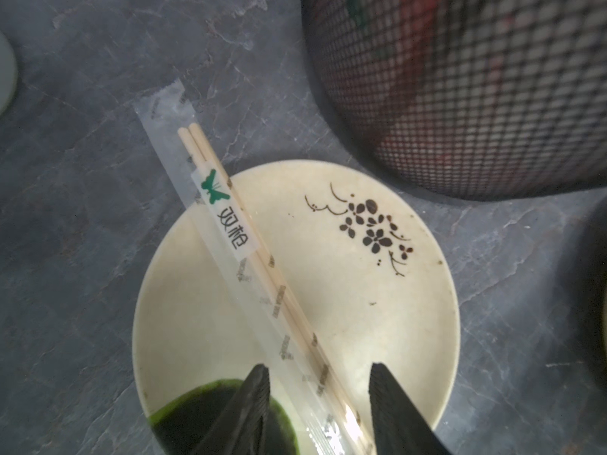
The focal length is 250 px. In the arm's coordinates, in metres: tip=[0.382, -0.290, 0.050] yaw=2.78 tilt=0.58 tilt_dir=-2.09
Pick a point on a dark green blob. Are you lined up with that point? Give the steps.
Dark green blob: pixel (193, 409)
Going straight down, the gripper lands at: (314, 354)
Gap right in the image: about -0.055 m
Gap up in the image: about -0.024 m
Image right, in the arm's axes = (cos(yaw), sin(yaw)) = (cos(2.78), sin(2.78)) = (-0.935, 0.354)
Image up, in the arm's axes = (-sin(yaw), cos(yaw)) = (-0.354, -0.935)
Move = gap right * image right + gap up * image up = -0.055 * (-0.935, 0.354) + (-0.024) * (-0.354, -0.935) = (0.060, 0.003) m
New position = tip + move = (0.382, -0.290) + (0.060, 0.003) = (0.442, -0.287) m
Distance to move = sqrt(0.060^2 + 0.003^2) = 0.060 m
Lined up (within 0.02 m)? 0.060 >= 0.02, so no
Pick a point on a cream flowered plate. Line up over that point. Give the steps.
Cream flowered plate: pixel (350, 299)
Going straight down, the gripper lands at: (314, 354)
Gap right in the image: about 0.021 m
Gap up in the image: about 0.020 m
Image right, in the arm's axes = (cos(yaw), sin(yaw)) = (cos(2.78), sin(2.78)) = (-0.935, 0.354)
Image up, in the arm's axes = (-sin(yaw), cos(yaw)) = (-0.354, -0.935)
Move = gap right * image right + gap up * image up = 0.021 * (-0.935, 0.354) + 0.020 * (-0.354, -0.935) = (-0.027, -0.011) m
New position = tip + move = (0.382, -0.290) + (-0.027, -0.011) = (0.355, -0.301) m
Distance to move = sqrt((-0.027)^2 + (-0.011)^2) = 0.029 m
Already lined up (within 0.02 m)? 0.029 >= 0.02, so no
